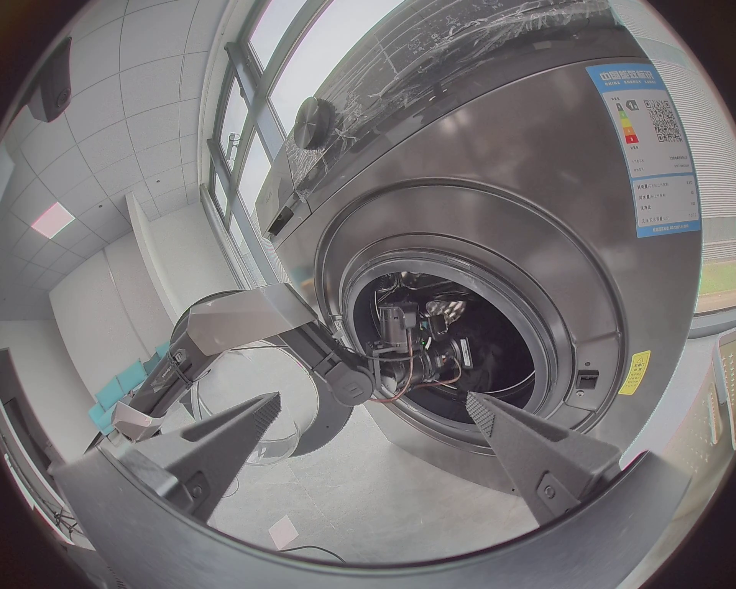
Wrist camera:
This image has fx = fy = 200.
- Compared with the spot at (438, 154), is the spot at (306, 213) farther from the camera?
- yes
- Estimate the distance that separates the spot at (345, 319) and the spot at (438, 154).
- 0.284 metres
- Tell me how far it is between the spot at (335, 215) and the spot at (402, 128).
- 0.129 metres
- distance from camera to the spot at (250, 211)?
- 2.123 metres
